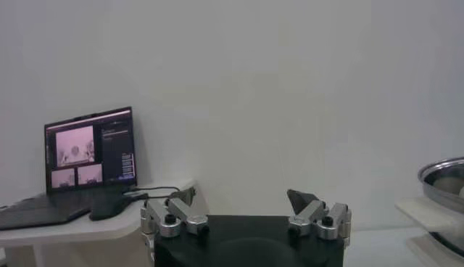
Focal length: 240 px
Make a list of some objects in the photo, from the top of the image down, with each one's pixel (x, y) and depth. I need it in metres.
1. black laptop: [88, 157]; 0.778 m
2. metal pan: [450, 172]; 0.405 m
3. black computer mouse: [107, 205]; 0.496 m

